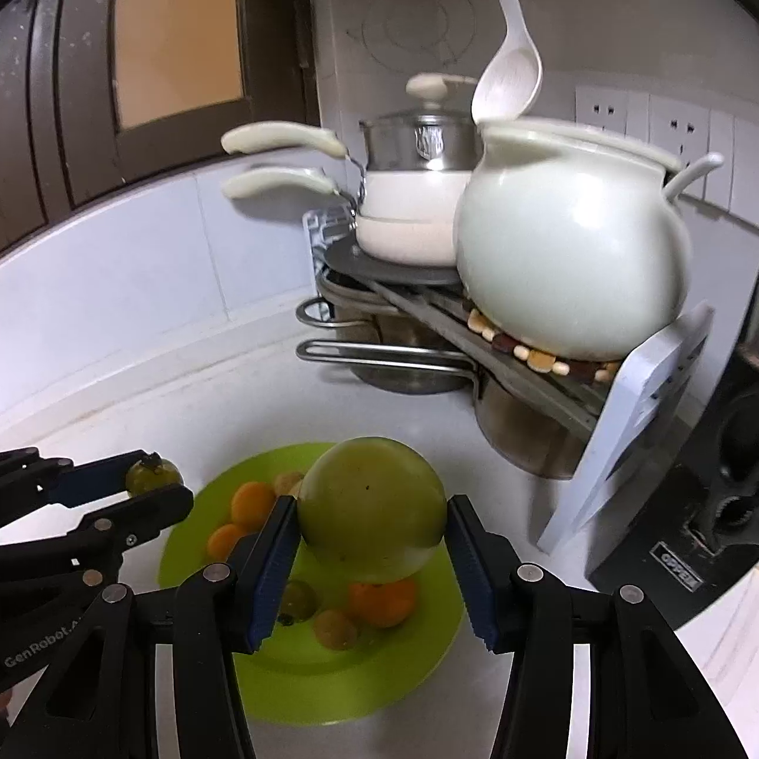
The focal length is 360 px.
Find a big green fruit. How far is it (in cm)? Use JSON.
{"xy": [371, 503], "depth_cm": 9.5}
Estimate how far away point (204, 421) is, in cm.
36.2
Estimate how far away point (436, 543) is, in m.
0.104
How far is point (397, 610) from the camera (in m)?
0.182
